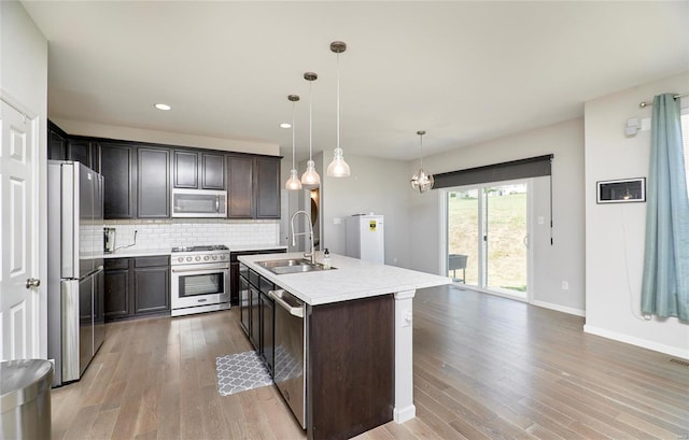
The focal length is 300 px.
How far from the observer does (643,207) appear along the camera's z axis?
3.12 m

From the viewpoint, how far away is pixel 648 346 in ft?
10.1

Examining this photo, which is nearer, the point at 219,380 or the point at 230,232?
the point at 219,380

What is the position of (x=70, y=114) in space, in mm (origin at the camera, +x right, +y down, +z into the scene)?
(-3537, -1362, 3852)

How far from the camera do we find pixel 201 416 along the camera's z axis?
6.65ft

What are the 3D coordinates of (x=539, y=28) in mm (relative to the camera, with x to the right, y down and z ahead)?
(1434, -1406, 2189)

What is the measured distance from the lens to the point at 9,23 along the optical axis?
178 centimetres

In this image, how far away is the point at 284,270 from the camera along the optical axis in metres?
2.67

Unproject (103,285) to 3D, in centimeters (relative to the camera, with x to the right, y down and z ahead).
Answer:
(-288, 79, 357)

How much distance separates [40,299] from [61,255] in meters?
0.46

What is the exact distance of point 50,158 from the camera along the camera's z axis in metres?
3.33

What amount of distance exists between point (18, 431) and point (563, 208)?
18.3 feet

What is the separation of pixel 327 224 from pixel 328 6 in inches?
174

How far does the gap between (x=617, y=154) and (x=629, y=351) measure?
2081 millimetres

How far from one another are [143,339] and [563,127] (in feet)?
20.1

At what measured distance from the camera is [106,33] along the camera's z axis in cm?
221

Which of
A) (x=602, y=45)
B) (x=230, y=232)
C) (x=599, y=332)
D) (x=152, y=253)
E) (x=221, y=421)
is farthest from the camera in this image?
(x=230, y=232)

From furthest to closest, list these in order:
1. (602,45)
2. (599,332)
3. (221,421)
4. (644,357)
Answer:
(599,332)
(644,357)
(602,45)
(221,421)

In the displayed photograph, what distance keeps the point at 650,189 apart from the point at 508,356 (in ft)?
7.26

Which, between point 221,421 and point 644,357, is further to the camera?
point 644,357

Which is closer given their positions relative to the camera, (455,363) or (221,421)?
(221,421)

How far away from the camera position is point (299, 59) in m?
2.57

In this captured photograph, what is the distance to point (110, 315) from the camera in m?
3.85
